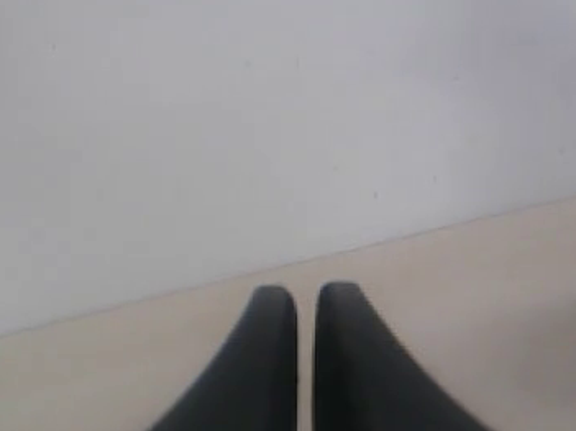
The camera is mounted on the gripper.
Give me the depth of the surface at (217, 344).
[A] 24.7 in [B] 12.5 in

[A]

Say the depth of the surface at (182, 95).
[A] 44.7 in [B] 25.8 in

[B]

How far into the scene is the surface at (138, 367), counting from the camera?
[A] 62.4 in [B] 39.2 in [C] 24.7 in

[C]

